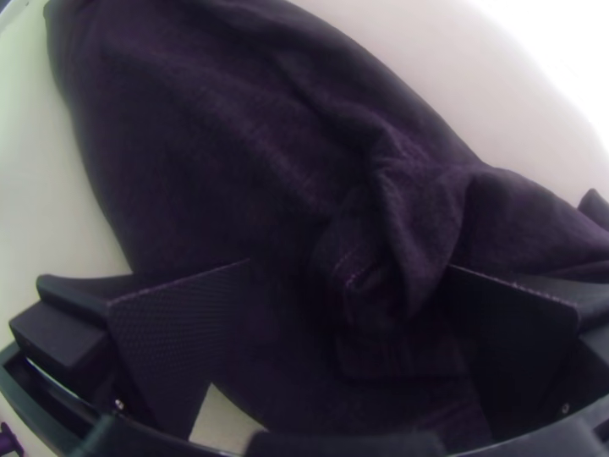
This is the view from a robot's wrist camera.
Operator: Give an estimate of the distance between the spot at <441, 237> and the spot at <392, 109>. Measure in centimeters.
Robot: 5.5 centimeters
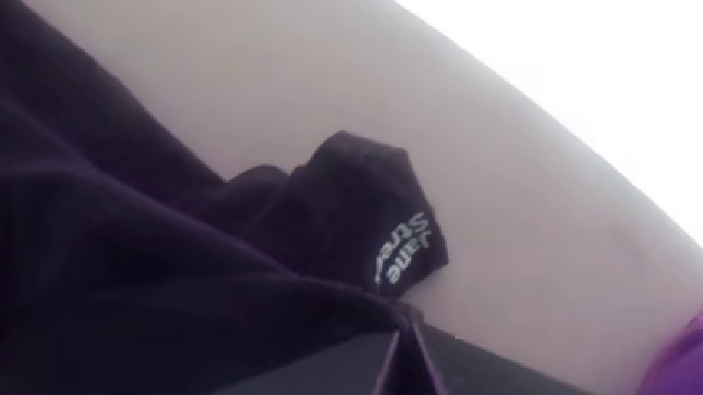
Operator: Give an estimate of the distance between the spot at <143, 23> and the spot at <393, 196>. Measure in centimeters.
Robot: 19.7 centimeters
